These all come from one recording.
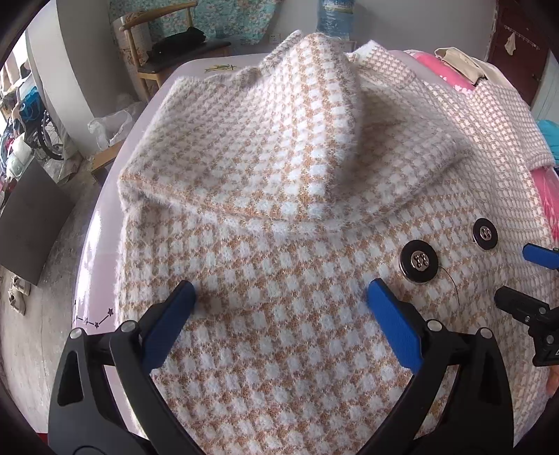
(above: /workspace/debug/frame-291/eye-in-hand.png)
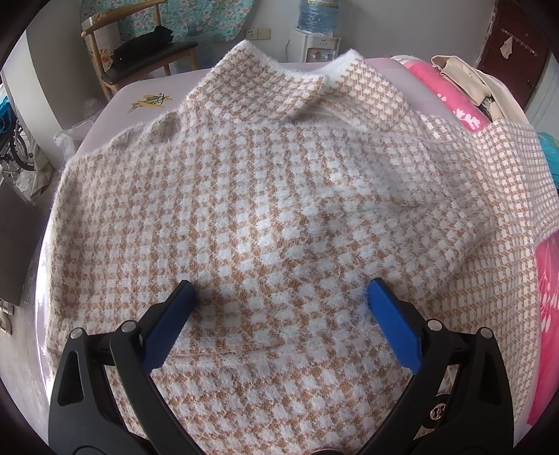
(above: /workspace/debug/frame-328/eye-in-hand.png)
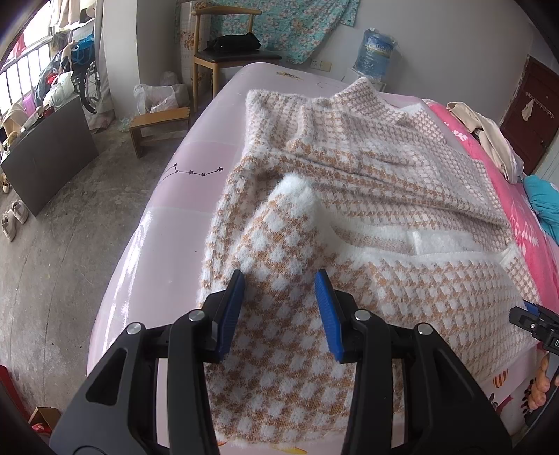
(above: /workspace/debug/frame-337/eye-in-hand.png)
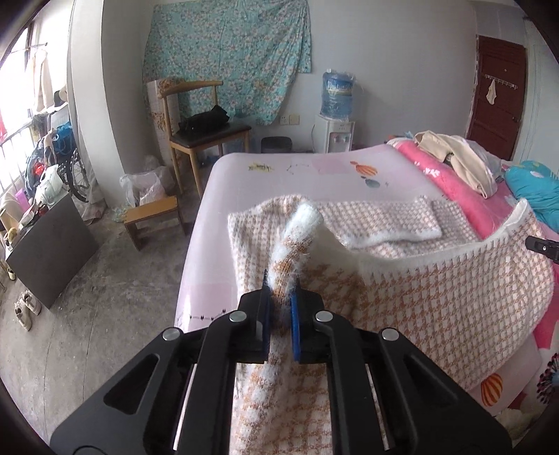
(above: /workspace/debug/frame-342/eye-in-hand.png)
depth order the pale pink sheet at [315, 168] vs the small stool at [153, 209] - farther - The small stool
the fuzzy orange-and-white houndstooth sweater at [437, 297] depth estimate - 13 cm
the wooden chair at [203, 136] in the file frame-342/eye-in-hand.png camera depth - 100 cm
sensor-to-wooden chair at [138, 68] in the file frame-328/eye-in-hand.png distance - 51 cm
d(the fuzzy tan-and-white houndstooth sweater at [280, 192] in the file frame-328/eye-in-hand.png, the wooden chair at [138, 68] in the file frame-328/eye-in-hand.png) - 86 cm
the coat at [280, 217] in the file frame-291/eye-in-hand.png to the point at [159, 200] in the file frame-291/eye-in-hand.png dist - 9 cm
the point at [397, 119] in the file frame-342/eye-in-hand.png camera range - 172 cm
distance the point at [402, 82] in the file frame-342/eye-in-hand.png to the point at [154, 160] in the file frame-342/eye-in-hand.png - 226 cm
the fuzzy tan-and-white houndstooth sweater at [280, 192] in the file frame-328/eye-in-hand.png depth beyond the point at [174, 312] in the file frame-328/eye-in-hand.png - 5 cm
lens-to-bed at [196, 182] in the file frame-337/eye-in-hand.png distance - 19 cm
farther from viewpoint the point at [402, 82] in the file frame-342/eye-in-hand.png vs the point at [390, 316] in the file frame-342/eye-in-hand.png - The point at [402, 82] in the file frame-342/eye-in-hand.png
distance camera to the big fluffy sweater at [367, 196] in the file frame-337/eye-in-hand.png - 19 cm
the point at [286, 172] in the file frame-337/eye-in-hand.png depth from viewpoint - 18 cm
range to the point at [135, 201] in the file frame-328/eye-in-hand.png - 13 cm
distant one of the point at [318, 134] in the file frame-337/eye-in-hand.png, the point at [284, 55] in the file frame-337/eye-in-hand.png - The point at [284, 55] in the file frame-337/eye-in-hand.png
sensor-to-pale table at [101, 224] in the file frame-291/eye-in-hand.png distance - 14 cm
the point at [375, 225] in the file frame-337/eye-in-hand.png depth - 17 cm
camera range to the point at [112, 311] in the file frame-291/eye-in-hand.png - 10 cm
